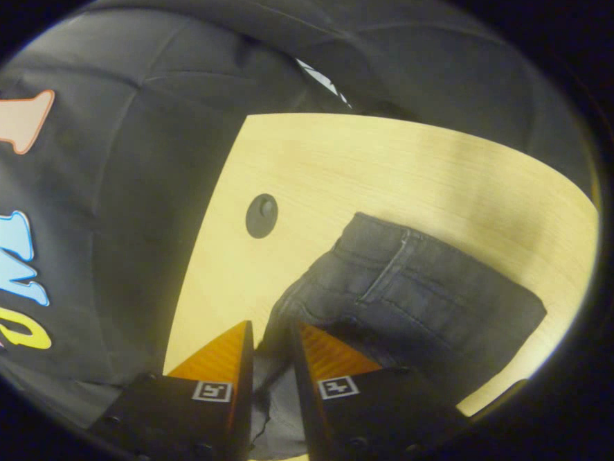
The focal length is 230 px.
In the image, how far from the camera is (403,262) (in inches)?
4.67

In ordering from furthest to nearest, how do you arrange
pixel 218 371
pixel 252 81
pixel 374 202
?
1. pixel 252 81
2. pixel 374 202
3. pixel 218 371

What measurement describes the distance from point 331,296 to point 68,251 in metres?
0.583

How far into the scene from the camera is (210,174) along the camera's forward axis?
20.51 inches

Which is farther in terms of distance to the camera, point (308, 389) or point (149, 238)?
point (149, 238)

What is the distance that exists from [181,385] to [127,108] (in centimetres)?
53.4

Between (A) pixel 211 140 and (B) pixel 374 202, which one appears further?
(A) pixel 211 140

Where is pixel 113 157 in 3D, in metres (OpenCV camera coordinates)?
(-0.387, -0.189, 0.325)

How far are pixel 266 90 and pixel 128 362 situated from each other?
1135mm

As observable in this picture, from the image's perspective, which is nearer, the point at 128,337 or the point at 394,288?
the point at 394,288

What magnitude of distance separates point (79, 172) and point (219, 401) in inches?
20.90

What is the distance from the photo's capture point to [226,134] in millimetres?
495

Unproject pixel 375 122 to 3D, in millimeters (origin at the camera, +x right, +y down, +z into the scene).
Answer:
(61, -101, 165)

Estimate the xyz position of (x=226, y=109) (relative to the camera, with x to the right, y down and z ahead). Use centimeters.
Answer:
(-17.6, -33.7, 45.7)

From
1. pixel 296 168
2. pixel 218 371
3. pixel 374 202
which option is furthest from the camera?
pixel 296 168

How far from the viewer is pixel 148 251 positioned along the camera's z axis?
47.5 centimetres

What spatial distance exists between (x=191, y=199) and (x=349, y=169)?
0.464 m

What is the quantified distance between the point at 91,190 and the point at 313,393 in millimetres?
545

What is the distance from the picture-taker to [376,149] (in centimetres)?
16.3

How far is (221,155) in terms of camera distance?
0.516 meters

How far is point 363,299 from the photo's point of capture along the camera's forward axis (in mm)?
128

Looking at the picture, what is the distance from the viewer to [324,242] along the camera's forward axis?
0.606 ft

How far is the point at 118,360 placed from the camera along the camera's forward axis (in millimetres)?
476
